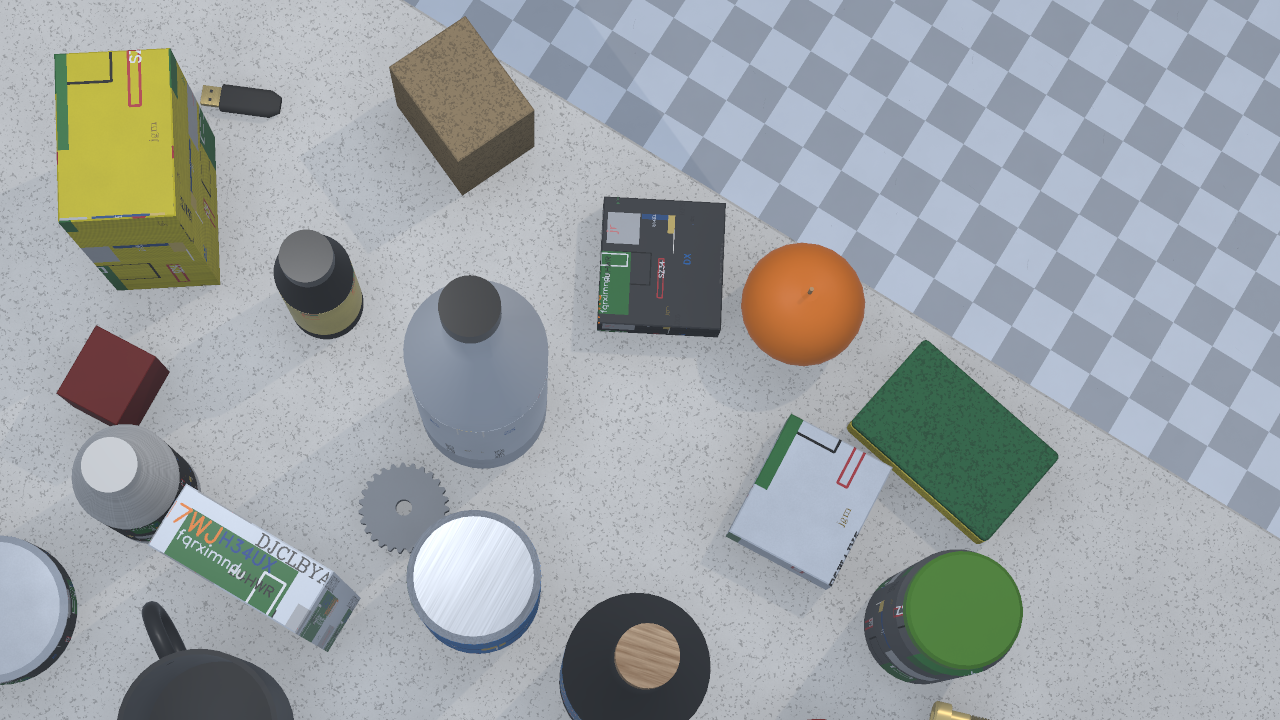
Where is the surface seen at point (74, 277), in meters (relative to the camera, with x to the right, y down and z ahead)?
(-0.343, -0.050, 1.373)

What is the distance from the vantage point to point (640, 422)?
54.05 inches

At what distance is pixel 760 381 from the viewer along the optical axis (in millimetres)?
1381

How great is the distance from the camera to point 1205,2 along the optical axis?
2.424 m

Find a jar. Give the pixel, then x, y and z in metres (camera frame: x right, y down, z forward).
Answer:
(943,618), at (0.162, 0.138, 1.212)

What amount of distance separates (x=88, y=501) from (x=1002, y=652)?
1.651 feet

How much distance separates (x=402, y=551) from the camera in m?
1.350

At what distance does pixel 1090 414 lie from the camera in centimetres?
233.8

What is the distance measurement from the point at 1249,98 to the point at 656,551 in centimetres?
128.8

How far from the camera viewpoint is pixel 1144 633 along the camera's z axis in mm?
1364

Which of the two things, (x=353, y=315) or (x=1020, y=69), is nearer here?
(x=353, y=315)

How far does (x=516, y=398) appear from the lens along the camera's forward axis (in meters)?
1.175

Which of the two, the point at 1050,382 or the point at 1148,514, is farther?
the point at 1050,382

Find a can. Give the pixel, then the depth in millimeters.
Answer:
(475, 581), 1242 millimeters

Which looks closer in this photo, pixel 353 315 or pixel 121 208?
pixel 121 208

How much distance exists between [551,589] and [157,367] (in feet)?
0.876

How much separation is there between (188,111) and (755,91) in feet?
3.856

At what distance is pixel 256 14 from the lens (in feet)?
4.619

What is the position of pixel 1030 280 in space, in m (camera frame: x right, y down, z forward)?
(0.407, -0.083, 2.360)
